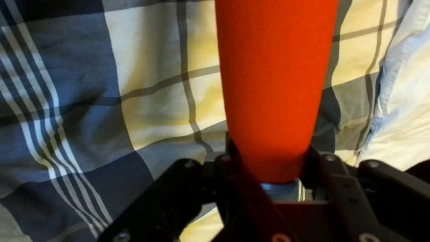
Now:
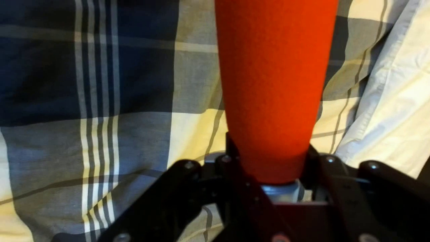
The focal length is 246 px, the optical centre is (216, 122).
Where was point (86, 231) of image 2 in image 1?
[52, 178]
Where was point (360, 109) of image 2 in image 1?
out of view
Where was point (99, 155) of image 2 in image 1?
[23, 83]
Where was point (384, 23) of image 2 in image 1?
out of view
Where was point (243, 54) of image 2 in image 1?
moved
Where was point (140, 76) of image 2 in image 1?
out of view
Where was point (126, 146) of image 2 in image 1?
[56, 69]
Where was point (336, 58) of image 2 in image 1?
out of view
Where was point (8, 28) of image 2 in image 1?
out of view
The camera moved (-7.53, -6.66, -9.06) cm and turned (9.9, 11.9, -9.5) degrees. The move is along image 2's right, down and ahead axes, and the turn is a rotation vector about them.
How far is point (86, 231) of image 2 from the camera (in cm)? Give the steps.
Same point in image 1: (52, 178)
Lens distortion: small
With the camera's turn undone = (52, 178) rotated by (-9.9, -11.9, 9.5) degrees = (-61, 200)
Shift in x = -61 - 86 = -147 px
Pixels from centre = -61 - 216 = -277 px
Depth = (focal length · move right - pixels from centre · move ahead) / shift = (246 · (-7.53) - (-277) · (-9.06)) / (-147) = (-1852.38 - 2509.62) / (-147) = -4362 / (-147) = 29.7 cm
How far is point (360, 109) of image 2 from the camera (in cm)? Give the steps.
Same point in image 1: out of view, so can't triangulate
Depth ≈ 50.5 cm
